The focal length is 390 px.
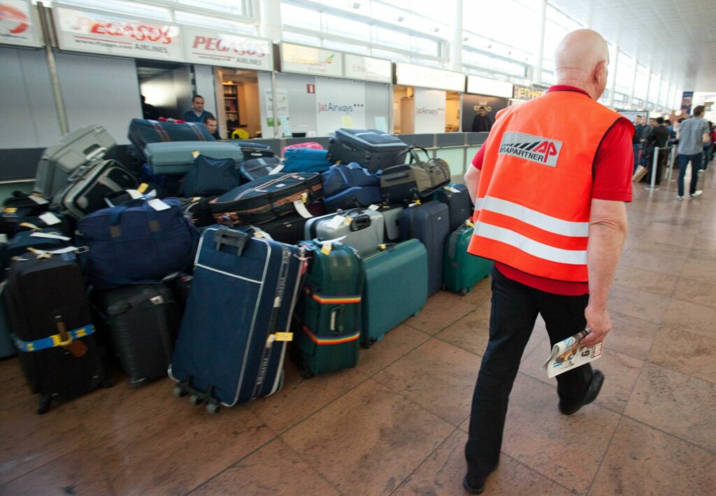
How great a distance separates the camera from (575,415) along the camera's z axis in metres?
1.91

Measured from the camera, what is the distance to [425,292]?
2924 millimetres

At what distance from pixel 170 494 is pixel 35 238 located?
1.74 m

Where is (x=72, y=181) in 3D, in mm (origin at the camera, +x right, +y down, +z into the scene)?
(-2064, -480, 2844)

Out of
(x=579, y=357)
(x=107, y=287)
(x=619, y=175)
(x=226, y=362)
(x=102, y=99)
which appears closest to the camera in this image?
(x=619, y=175)

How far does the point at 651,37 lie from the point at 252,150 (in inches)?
944

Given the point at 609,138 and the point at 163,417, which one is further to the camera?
the point at 163,417

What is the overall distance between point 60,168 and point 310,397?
8.60 ft

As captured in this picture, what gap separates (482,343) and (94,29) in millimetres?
5356

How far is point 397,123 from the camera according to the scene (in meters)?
11.8

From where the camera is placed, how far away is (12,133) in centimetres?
485

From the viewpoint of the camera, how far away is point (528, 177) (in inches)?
48.7

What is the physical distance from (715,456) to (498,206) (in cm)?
147

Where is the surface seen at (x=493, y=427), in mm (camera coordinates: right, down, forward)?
(488, 648, 1420)

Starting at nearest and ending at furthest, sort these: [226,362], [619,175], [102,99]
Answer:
1. [619,175]
2. [226,362]
3. [102,99]

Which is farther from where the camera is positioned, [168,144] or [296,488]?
[168,144]

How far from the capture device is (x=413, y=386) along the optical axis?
2.15 m

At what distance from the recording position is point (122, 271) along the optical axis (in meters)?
2.18

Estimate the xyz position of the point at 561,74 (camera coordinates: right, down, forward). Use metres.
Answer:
(0.65, -0.55, 1.25)

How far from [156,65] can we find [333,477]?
7.10 meters

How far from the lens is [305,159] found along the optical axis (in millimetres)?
3635

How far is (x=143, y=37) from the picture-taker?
4.97m

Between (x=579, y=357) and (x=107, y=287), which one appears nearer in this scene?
(x=579, y=357)
